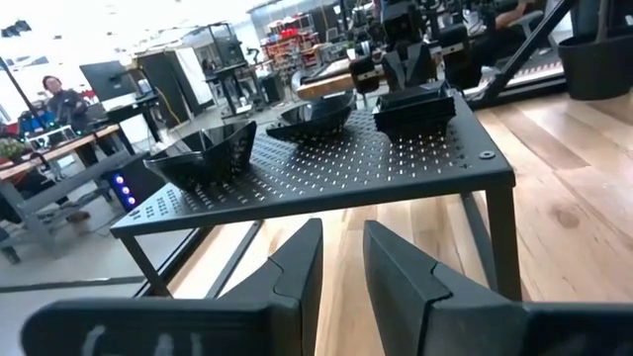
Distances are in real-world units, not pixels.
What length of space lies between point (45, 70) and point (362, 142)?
4487mm

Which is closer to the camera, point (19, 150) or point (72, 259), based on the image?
point (72, 259)

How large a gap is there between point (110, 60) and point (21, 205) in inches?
74.05

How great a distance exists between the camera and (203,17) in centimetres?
373.6

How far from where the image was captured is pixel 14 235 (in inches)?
133.11

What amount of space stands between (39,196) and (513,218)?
4.11 meters

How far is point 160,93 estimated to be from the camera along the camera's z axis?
4.09 m

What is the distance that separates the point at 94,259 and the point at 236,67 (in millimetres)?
2587

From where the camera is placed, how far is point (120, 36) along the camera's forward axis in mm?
3802

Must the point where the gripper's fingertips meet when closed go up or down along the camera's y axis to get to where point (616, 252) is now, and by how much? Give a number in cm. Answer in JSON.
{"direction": "down", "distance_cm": 4.2}

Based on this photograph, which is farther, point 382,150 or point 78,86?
point 78,86

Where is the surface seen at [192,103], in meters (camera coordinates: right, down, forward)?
(-1.648, -1.015, 4.151)

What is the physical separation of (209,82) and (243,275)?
163.25 inches

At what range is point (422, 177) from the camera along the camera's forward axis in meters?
0.20

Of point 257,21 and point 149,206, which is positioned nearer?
point 149,206

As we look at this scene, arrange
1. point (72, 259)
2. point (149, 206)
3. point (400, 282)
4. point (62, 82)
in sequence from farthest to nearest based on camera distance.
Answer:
1. point (62, 82)
2. point (72, 259)
3. point (149, 206)
4. point (400, 282)

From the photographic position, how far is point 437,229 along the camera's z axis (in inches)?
14.50

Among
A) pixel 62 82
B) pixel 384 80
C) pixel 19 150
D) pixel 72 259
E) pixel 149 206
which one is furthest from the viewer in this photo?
pixel 62 82

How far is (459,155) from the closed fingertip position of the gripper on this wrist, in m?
0.13

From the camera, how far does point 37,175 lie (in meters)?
3.25

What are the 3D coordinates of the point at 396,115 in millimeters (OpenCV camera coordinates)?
(67, -58, 279)

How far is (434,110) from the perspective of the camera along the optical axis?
0.27 metres

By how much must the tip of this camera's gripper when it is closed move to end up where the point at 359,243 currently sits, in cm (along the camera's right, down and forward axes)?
(3.9, 5.7, 28.0)

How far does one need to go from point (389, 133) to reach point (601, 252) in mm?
210

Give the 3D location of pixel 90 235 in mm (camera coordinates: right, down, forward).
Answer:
(-2282, 545, 3165)

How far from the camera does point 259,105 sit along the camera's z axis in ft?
13.46

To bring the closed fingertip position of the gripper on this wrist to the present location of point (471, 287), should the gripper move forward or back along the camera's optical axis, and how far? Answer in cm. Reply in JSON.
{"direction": "back", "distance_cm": 4.7}
